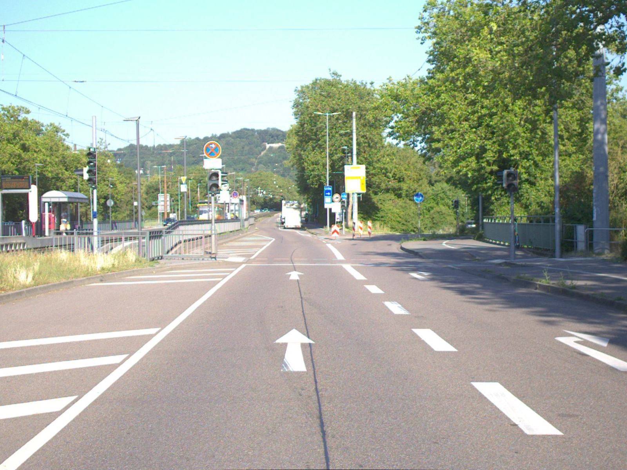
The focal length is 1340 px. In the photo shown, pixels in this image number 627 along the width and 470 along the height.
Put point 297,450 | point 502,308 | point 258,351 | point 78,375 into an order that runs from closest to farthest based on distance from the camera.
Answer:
point 297,450 < point 78,375 < point 258,351 < point 502,308

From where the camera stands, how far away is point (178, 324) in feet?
60.0

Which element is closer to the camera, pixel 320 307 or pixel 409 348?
pixel 409 348

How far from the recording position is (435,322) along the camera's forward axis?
62.1 ft

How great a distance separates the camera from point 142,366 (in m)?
13.5

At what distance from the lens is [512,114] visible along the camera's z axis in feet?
242

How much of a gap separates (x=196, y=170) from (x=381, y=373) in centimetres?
4793

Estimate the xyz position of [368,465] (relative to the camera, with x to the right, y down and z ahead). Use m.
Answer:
(0.33, 1.40, 8.19)

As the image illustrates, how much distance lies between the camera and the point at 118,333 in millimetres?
16899

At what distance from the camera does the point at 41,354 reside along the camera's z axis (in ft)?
47.2

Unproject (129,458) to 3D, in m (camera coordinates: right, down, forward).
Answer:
(-1.15, 1.39, 8.40)

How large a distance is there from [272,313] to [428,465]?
12.1 meters

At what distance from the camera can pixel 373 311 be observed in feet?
68.6

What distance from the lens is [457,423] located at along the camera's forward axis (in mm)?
9927

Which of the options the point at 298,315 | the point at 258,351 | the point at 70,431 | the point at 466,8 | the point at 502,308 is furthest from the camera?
the point at 466,8

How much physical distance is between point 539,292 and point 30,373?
50.6ft

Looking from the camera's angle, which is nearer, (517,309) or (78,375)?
(78,375)

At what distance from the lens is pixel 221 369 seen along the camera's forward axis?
13.2m

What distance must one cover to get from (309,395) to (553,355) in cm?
423

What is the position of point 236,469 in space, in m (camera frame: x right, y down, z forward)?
(-0.46, 1.39, 8.05)

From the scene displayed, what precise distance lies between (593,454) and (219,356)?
6379 mm

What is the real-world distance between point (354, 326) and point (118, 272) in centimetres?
1365

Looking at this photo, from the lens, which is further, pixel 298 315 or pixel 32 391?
pixel 298 315
